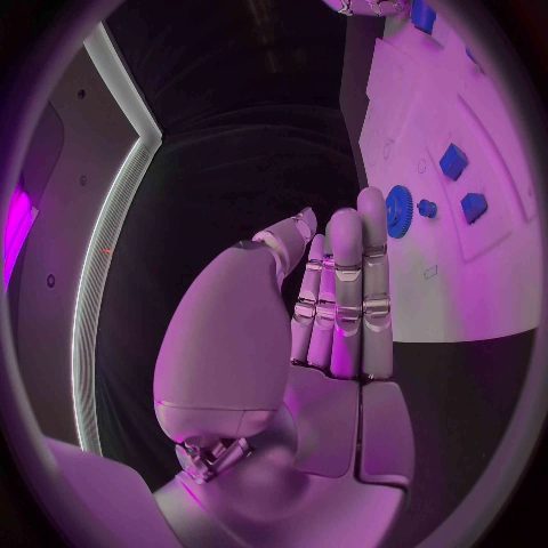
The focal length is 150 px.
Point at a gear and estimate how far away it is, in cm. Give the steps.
Location: (397, 210)
Edge pixels: (399, 185), (399, 238)
Apparent size = 238 - 185 = 53 px
Actual size: about 5.8 cm
Depth = focal length * actual size / apparent size = 150 * 5.8 / 53 = 16.4 cm
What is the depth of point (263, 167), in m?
0.755
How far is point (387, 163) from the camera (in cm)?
19.2
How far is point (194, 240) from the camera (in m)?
0.712
